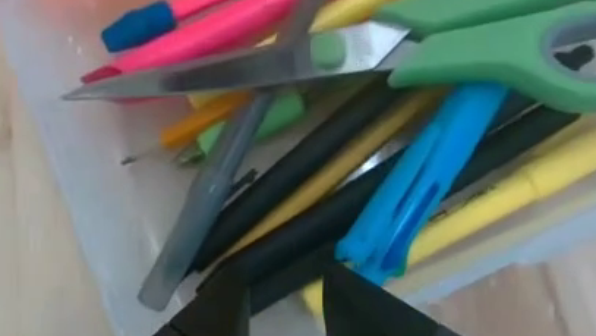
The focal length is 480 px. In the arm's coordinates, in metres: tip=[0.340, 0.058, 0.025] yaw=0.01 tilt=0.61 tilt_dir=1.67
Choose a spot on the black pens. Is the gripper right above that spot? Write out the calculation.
Black pens: at (313, 167)
Going straight down, the gripper lands at: (287, 291)
Offset right in the image: about 0.008 m
Offset up in the image: about 0.035 m
Image right, in the arm's axes = (cos(yaw), sin(yaw)) = (cos(0.01), sin(0.01)) = (1.000, 0.010)
Image up, in the arm's axes = (-sin(yaw), cos(yaw)) = (-0.010, 1.000)
Move = offset right * image right + offset up * image up = 0.008 * (1.000, 0.010) + 0.035 * (-0.010, 1.000) = (0.008, 0.035) m
New position = tip + move = (0.340, 0.058) + (0.008, 0.035) = (0.348, 0.093) m
Distance to move = sqrt(0.008^2 + 0.035^2) = 0.036 m
Lined up (within 0.02 m)? 0.036 >= 0.02, so no
